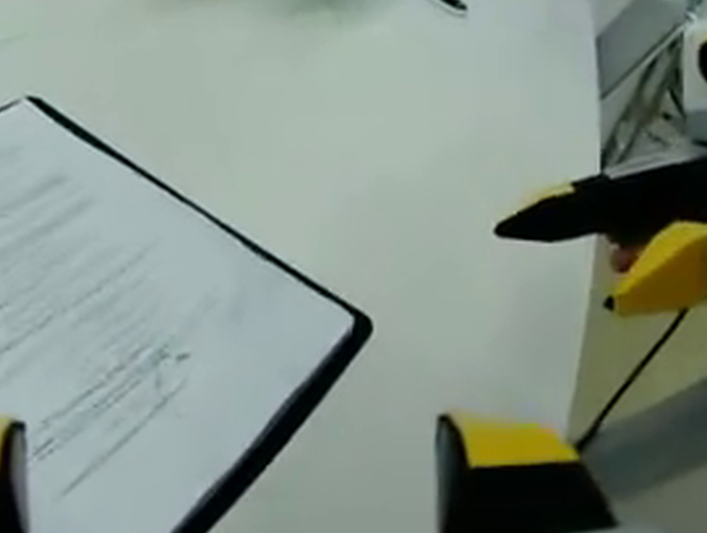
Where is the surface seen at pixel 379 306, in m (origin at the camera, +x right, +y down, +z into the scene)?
(0.016, 0.025, 0.336)

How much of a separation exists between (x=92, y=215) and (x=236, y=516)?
191 millimetres

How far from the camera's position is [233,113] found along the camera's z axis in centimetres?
43.9

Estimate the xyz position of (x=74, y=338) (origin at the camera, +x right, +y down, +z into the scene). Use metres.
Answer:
(-0.132, 0.039, 0.241)

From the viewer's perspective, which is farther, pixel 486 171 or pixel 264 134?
pixel 486 171

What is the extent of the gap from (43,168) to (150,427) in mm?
193

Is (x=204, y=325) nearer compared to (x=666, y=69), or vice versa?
(x=204, y=325)

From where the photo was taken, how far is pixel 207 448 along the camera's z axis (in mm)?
229

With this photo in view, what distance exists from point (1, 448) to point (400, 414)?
22.9 cm

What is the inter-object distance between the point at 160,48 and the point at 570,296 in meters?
0.438

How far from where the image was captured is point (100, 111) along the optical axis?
1.270 ft

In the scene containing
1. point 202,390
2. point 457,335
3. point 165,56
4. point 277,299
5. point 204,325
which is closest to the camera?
point 202,390

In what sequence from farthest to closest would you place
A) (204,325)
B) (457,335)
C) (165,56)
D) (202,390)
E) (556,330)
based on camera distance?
(165,56), (556,330), (457,335), (204,325), (202,390)

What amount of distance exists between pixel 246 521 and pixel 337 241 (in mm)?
196

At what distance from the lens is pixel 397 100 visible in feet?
1.771

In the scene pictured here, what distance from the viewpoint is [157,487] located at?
0.210 metres

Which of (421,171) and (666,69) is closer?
(421,171)

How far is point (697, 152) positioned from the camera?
0.806 feet

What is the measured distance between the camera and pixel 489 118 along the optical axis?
1.882ft

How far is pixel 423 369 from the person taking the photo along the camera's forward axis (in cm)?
31.3

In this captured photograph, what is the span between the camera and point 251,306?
290 millimetres

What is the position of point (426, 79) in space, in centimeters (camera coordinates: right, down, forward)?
(8.9, -20.8, 60.0)

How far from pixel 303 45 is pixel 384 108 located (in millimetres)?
137
